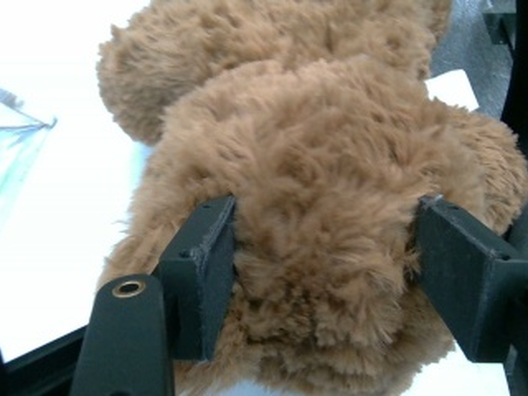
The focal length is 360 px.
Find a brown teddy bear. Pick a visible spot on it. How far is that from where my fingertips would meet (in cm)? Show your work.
Where the fingertips would meet: at (324, 221), depth ≈ 11.4 cm
Brown teddy bear: at (271, 91), depth ≈ 11.4 cm
Ahead = object depth - fingertip depth = 11.4 - 11.4 = 0.0 cm
Right of the fingertips ≈ -1.7 cm
Down from the fingertips ≈ -4.1 cm
Straight-line distance = sqrt(ahead^2 + right^2 + down^2) = sqrt(0.0^2 + (-1.7)^2 + (-4.1)^2) = 4.4 cm
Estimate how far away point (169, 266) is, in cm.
6.9
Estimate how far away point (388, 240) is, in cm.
9.3
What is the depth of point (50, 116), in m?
0.266
